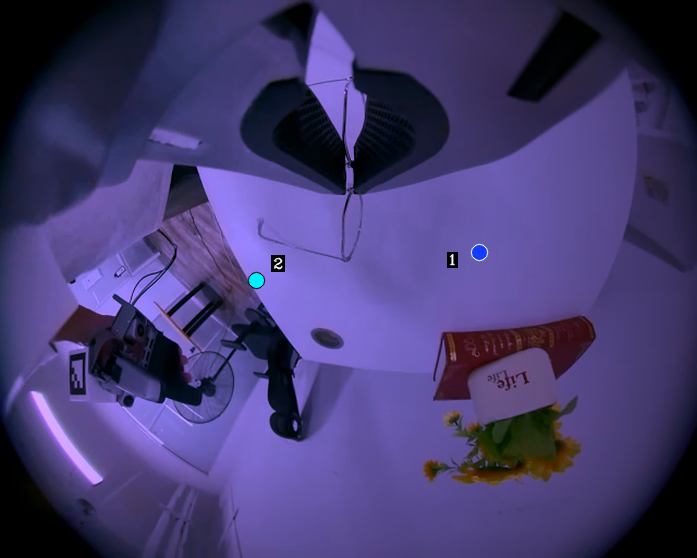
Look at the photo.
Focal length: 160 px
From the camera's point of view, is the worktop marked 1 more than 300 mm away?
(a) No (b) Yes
(a) No
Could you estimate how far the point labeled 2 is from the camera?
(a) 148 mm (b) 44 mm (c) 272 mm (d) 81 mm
(c) 272 mm
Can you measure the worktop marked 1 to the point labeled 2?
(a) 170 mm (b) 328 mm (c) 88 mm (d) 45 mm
(b) 328 mm
